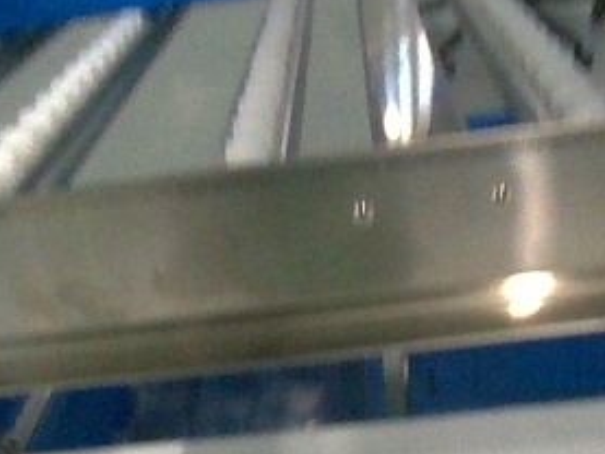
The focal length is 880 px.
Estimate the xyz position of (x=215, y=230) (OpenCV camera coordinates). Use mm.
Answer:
(-37, 2, 373)

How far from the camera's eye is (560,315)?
1.273ft

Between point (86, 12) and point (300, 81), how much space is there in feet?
1.092

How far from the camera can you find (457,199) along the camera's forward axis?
0.370 meters

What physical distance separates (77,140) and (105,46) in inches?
6.79

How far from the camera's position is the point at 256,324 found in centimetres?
40.0

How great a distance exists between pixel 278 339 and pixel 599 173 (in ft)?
0.517

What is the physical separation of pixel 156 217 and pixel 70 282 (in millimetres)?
53

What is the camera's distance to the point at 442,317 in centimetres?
39.3

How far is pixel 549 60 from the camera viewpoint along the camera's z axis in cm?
55.9

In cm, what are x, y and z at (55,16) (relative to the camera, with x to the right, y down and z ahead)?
(-24.3, -20.7, 87.6)

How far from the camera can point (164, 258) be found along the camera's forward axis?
0.381m

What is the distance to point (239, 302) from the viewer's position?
1.289 ft

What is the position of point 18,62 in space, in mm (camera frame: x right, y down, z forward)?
(-274, -159, 856)

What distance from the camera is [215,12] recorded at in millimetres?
880

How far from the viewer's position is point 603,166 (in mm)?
362
